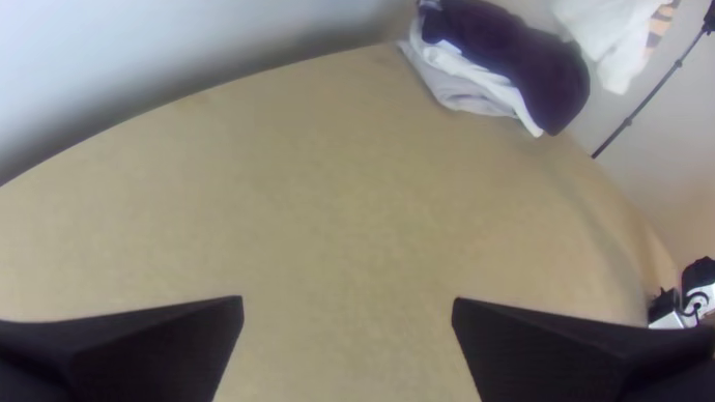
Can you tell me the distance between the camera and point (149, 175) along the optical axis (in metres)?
0.29

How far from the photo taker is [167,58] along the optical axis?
1.585 ft

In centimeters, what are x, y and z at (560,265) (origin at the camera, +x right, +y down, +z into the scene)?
(26.1, 8.0, 40.2)

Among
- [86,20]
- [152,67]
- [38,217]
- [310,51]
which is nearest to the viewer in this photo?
[38,217]

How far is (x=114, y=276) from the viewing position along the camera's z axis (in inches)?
8.91

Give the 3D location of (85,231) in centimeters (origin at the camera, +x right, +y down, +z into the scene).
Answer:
(-22.7, 2.3, 23.5)

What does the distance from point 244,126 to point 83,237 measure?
0.652 feet

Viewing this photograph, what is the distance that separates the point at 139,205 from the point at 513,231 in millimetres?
404

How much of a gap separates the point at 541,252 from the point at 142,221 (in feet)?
1.44

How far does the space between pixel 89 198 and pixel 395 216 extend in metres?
0.29

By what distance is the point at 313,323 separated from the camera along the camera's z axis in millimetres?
264

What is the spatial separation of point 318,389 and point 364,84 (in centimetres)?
38.9

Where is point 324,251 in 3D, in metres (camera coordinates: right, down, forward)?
(-0.028, 0.043, 0.305)

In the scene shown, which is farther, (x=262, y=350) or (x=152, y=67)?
(x=152, y=67)

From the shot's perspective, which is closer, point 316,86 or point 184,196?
point 184,196

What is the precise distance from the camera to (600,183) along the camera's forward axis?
1.936ft

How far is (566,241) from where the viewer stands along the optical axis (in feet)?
1.43

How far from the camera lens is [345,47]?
32.20 inches

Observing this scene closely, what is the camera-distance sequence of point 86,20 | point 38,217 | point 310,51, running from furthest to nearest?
point 310,51 > point 86,20 > point 38,217

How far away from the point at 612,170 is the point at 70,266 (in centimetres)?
151.0

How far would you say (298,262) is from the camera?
291mm

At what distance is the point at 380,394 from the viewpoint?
245 mm
